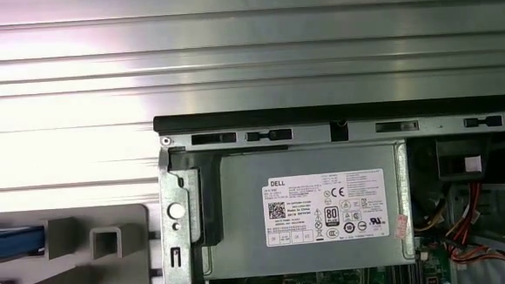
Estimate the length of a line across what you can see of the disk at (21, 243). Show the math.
Physical span: about 2.6 cm
Opposite edges: (20, 227), (23, 256)
Span in pixels = sqrt((23 - 20)^2 + (256 - 227)^2) = 29 px
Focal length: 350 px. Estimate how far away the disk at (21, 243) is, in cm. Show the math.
Distance = focal length * physical span / span in pixels = 350 * 2.6 / 29 = 31.4 cm
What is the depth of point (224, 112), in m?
0.208
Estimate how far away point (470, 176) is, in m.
0.221
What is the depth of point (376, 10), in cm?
38.4
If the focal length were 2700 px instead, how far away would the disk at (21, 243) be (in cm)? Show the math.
Distance = focal length * physical span / span in pixels = 2700 * 2.6 / 29 = 242.1 cm
